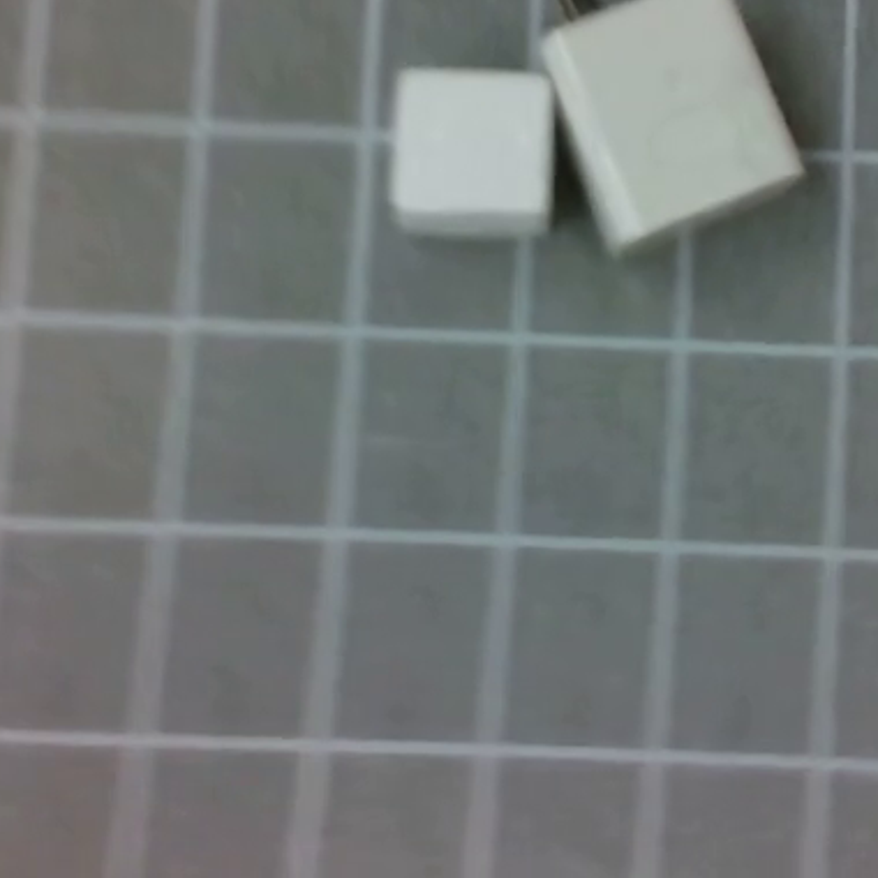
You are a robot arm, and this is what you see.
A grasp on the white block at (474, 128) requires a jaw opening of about 1.4 inches.
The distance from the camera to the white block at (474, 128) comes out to 12.3 inches.
